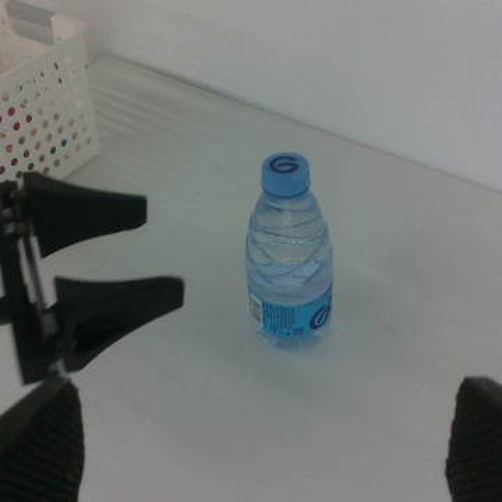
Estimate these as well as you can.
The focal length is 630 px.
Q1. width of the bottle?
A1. approx. 6.0 cm

